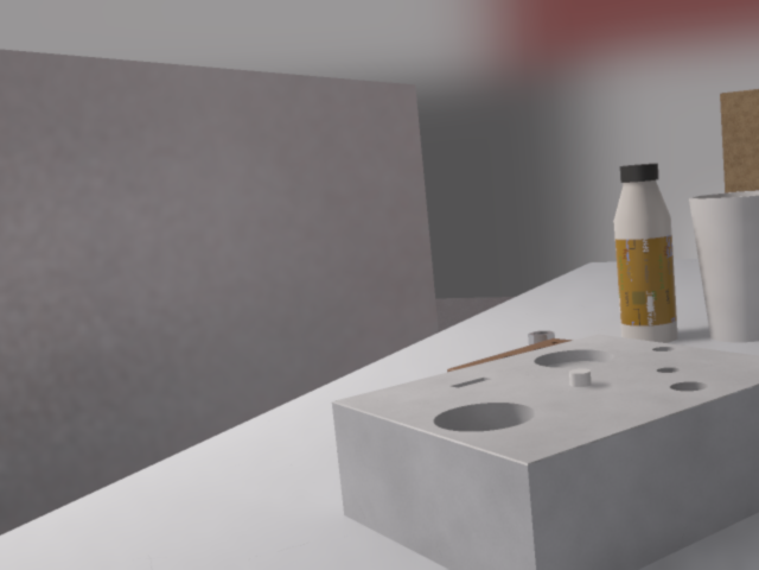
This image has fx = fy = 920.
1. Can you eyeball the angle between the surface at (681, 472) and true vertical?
about 0 degrees
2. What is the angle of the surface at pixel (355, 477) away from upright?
about 0 degrees
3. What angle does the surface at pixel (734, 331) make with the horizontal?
about 84 degrees
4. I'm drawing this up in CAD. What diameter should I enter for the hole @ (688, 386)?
about 0.016m
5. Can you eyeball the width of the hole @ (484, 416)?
about 0.041m
